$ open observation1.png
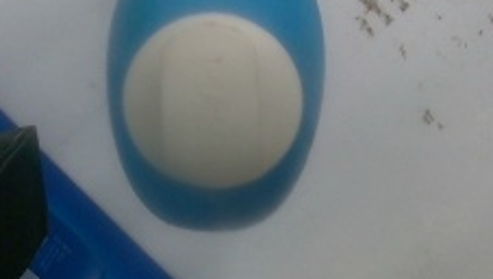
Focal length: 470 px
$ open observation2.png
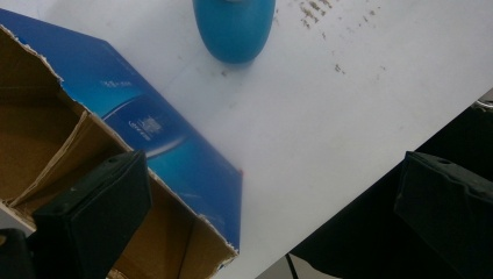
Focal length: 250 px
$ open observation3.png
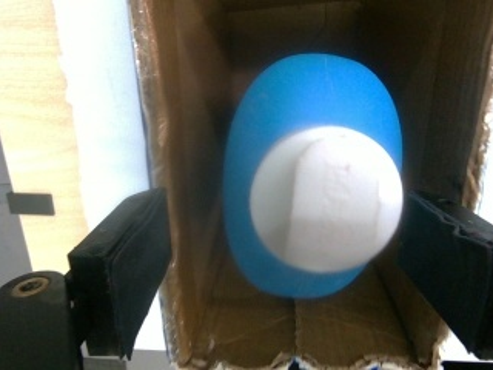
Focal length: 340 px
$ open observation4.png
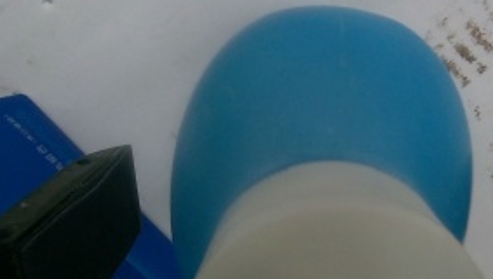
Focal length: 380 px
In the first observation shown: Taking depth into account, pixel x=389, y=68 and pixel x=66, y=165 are 20.3 centimetres apart.
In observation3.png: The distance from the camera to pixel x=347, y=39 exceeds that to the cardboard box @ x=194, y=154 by 9.5 centimetres.
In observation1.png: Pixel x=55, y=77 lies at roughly 26.9 centimetres from the camera.
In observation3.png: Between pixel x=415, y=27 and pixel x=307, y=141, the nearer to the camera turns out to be pixel x=307, y=141.
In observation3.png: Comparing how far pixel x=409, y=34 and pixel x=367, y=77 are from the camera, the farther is pixel x=409, y=34.
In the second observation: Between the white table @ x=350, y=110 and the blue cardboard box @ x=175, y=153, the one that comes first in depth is the blue cardboard box.
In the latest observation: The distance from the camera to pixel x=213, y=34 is 21.5 centimetres.
